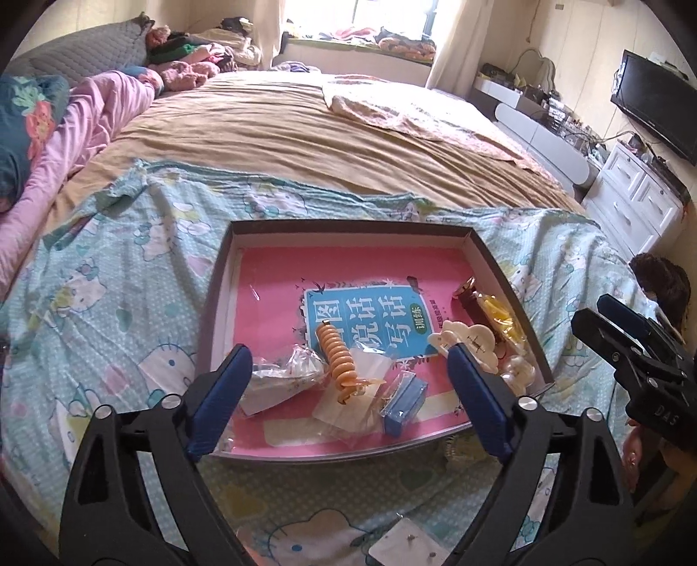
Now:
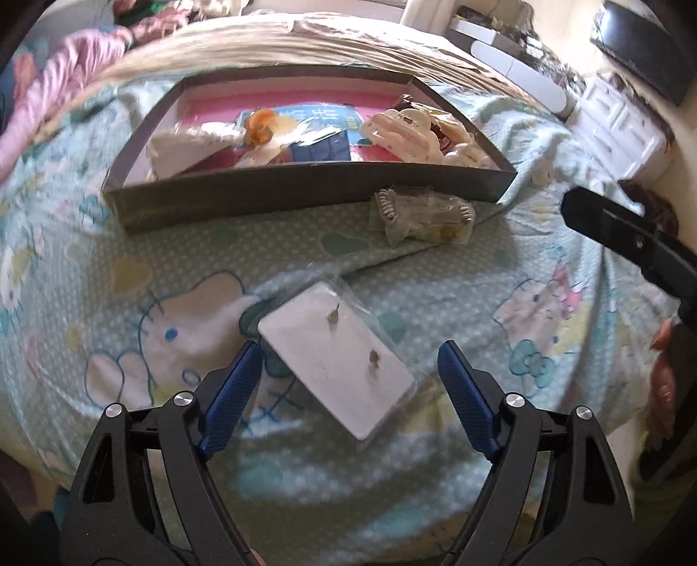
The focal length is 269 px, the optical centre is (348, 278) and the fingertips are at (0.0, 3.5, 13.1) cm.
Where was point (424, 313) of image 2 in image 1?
[462, 517]
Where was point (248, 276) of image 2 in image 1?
[351, 514]
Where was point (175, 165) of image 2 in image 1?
[262, 404]
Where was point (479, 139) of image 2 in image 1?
[530, 340]
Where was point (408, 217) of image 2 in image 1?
[465, 450]
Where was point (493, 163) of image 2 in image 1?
[539, 373]
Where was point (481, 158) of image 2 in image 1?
[530, 373]
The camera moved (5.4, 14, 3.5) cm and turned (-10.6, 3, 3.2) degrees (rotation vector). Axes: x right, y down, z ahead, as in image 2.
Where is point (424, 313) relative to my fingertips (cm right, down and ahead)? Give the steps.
In image 1: (462, 517)
Lens distortion: too large to triangulate
Depth ~ 13.7 cm
Right of the camera ~ 4.1 cm
Down from the camera ~ 1.9 cm
From the fingertips = (right, down, depth) - fingertips = (4.1, 1.9, 13.7) - (0.0, 3.5, 13.1) = (4.1, -1.6, 0.6) cm
If I closed now, would that point be between the fingertips? maybe
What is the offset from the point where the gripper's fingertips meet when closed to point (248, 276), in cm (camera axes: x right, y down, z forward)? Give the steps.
In image 1: (351, 514)
Lens distortion: too large to triangulate
Depth ~ 13.1 cm
Right of the camera ~ -5.1 cm
Down from the camera ~ -0.1 cm
From the fingertips = (right, down, depth) - fingertips = (-5.1, -0.1, 13.1) - (0.0, 3.5, 13.1) = (-5.1, -3.6, 0.0) cm
If I closed now, would that point be between the fingertips? no
